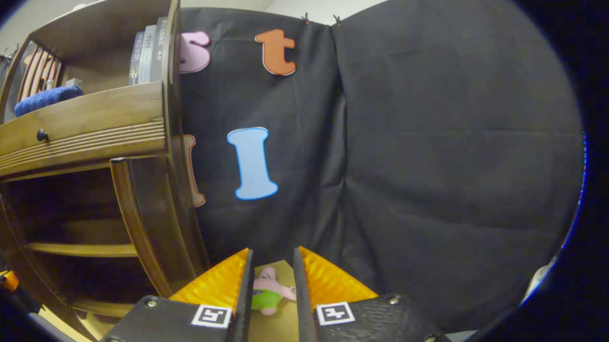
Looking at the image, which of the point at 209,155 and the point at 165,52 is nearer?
the point at 165,52

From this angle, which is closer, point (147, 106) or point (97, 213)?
point (147, 106)

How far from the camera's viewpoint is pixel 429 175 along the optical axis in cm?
61.4

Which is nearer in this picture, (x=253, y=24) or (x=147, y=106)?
(x=147, y=106)

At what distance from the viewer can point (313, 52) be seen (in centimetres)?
83.9

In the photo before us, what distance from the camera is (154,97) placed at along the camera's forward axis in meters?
0.28

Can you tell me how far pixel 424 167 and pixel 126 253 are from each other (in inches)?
35.12

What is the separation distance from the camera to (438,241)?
57.5cm

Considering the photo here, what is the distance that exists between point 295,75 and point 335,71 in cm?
20.1

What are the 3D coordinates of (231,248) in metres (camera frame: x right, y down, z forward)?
(-0.277, 0.352, 0.744)

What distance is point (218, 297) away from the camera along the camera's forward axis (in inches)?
3.09

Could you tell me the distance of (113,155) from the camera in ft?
0.83

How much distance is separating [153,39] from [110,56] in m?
0.34

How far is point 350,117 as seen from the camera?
0.87 m

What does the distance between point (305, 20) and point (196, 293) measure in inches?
47.34

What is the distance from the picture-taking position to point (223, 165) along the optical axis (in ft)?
2.30

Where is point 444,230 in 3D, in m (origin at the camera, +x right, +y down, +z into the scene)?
(0.472, 0.222, 0.561)

